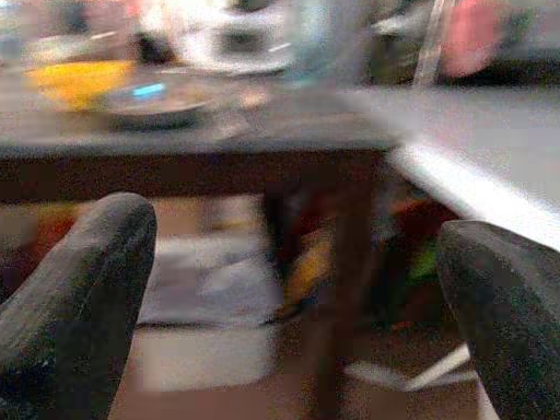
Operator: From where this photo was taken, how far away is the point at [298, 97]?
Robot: 78.4 centimetres
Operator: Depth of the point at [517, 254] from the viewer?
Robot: 7.8 centimetres
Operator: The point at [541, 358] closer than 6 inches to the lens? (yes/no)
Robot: yes
